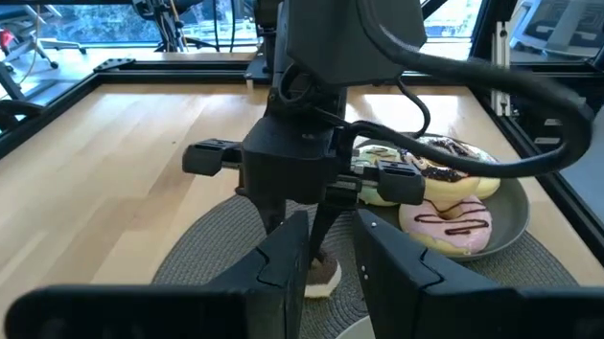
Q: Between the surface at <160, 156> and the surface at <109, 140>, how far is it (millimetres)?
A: Approximately 104 millimetres.
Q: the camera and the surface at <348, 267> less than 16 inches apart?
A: Yes.
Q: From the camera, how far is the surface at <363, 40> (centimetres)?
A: Approximately 14.2 centimetres.
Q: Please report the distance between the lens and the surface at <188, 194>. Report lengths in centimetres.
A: Approximately 37.4 centimetres.
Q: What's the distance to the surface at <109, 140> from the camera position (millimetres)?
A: Approximately 469 millimetres.
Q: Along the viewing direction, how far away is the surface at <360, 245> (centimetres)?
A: Approximately 9.4 centimetres.
